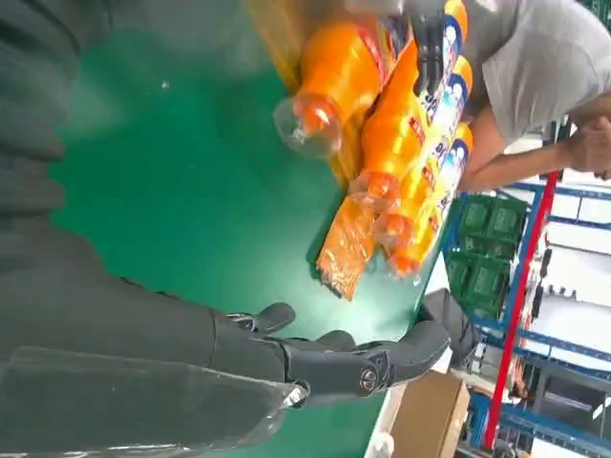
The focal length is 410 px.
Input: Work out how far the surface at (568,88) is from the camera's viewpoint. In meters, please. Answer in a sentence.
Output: The camera is separated from the surface at (568,88) by 0.648 m.
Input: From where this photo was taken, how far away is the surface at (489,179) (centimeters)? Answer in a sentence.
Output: From the lens, the surface at (489,179) is about 78.1 cm away.
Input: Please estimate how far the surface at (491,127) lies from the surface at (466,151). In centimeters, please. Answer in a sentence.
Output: Going straight from the surface at (491,127) to the surface at (466,151) covers 10.7 cm.
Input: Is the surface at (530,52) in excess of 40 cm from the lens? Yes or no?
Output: yes
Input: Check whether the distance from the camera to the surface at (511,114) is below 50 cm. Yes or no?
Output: no
